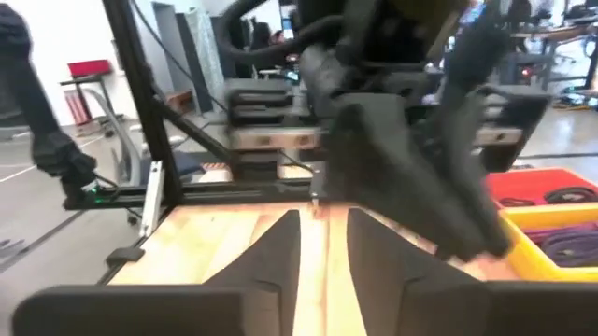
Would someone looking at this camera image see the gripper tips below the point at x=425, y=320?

No.

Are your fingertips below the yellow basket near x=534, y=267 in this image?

No.

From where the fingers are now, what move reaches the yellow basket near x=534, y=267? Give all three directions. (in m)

0.256 m to the right, then 0.164 m down, then 0.181 m forward.

